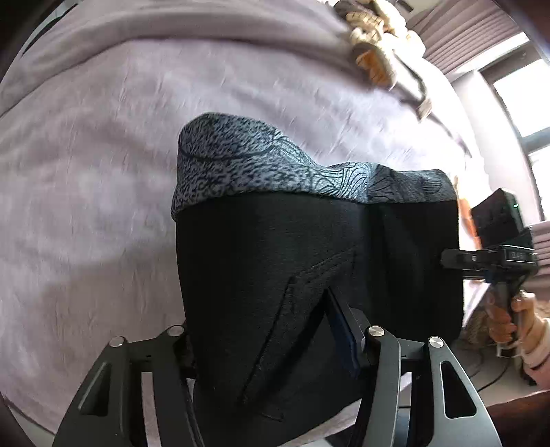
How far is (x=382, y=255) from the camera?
0.163 metres

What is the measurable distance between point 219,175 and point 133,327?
0.514ft

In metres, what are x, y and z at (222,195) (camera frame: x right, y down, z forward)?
(-0.026, -0.019, 0.100)

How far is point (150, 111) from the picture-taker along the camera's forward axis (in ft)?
0.562

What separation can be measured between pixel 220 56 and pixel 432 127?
1.786 feet

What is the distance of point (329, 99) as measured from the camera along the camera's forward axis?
284 millimetres

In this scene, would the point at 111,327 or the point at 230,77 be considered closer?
the point at 111,327

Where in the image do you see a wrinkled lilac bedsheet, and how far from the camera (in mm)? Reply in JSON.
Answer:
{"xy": [103, 172], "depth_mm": 153}

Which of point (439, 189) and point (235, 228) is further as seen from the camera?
point (439, 189)

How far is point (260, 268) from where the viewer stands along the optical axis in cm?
10.1

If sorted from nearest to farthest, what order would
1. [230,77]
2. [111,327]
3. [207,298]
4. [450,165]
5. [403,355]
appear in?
[403,355] → [207,298] → [111,327] → [230,77] → [450,165]

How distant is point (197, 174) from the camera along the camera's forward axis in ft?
0.327

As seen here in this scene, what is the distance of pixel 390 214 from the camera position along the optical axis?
16.7 centimetres

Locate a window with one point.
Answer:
[523, 103]

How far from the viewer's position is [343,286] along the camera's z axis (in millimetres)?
132

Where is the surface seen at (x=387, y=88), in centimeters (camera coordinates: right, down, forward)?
(24.1, -31.4, 33.2)

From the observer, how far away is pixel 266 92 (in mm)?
238

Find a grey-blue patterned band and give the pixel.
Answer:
(241,165)

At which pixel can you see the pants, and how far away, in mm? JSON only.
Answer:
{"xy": [309, 261], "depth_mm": 118}

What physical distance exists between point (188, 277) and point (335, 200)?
0.339 feet

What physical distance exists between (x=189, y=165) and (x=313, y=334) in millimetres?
118
